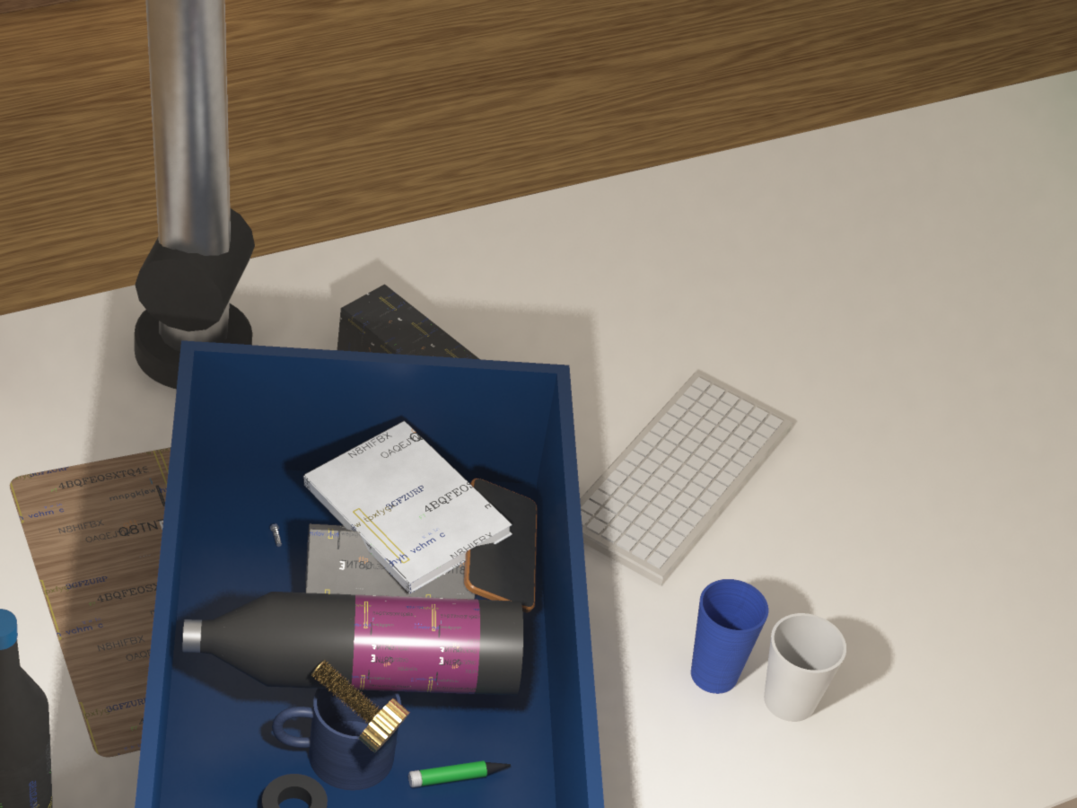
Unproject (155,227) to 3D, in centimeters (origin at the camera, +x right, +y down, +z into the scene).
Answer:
(-64.0, -29.5, 376.9)

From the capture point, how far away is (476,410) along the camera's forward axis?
7.771ft

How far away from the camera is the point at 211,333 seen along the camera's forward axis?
8.106 ft

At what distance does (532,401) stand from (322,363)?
0.225 metres

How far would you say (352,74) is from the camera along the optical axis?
13.595 ft

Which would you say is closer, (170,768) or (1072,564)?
(170,768)

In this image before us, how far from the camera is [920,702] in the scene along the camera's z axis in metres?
2.305

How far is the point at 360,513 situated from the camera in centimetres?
223.4

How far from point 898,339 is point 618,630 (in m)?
0.605

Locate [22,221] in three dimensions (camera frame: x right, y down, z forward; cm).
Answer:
(-85.5, -30.3, 373.7)

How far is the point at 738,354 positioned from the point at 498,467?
0.376m

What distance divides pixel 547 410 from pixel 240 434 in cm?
32.4

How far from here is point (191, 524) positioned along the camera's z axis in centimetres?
234.5

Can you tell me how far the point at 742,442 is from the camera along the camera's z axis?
2.520 m

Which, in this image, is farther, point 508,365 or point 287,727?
point 508,365

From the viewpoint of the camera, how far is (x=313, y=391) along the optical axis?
7.674 ft
